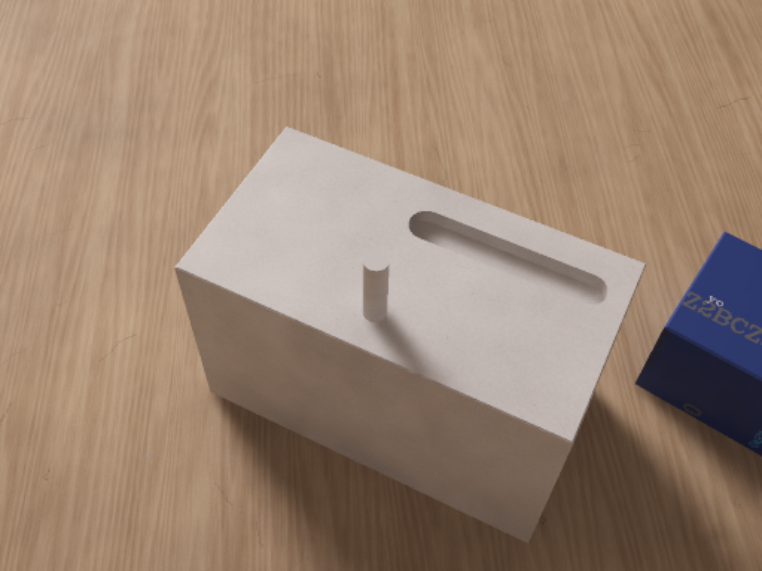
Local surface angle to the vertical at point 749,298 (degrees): 90
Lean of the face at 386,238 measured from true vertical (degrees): 90
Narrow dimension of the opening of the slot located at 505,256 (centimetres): 1.2
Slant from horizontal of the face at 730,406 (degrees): 90
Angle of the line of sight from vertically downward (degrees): 35
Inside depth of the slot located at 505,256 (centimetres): 0.5
